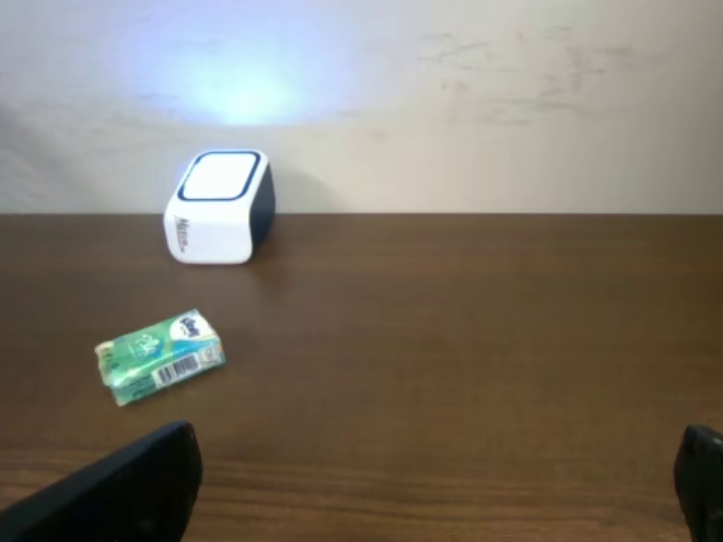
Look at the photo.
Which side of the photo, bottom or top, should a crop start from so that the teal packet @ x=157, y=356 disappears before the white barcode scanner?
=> bottom
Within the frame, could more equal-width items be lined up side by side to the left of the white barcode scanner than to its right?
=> no
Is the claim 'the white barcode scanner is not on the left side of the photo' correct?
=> no
